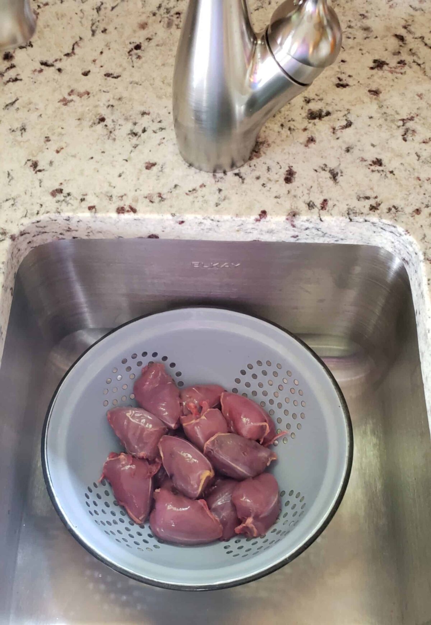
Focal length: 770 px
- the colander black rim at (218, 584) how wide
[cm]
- 24.8 cm
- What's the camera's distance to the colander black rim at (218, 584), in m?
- 0.609 m
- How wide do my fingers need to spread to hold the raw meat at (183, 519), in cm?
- 3.9 cm
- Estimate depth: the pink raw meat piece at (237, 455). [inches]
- 27.0 in
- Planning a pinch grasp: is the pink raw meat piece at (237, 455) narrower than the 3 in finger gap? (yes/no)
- yes
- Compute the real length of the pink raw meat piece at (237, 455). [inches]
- 2.4 in
